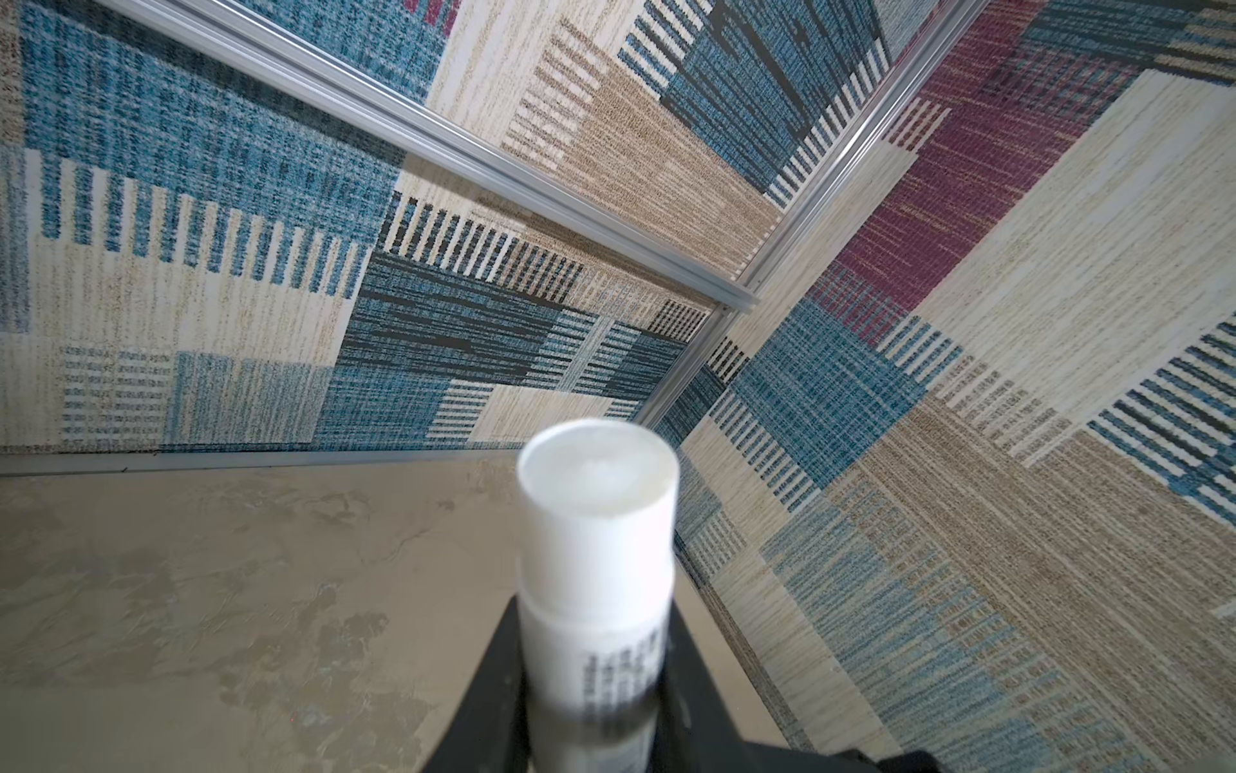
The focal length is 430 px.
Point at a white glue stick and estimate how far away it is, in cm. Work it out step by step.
Position in the image: (599, 468)
Edge pixels: (518, 566), (674, 573)
Apparent span = √((674 − 518)² + (573 − 566)²) = 156 px
True span ≈ 2.3 cm
Distance from the camera = focal length × true span / apparent span = 430 × 2.3 / 156 = 6.3 cm
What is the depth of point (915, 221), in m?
0.590
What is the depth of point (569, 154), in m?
0.459
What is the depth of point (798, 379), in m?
0.684
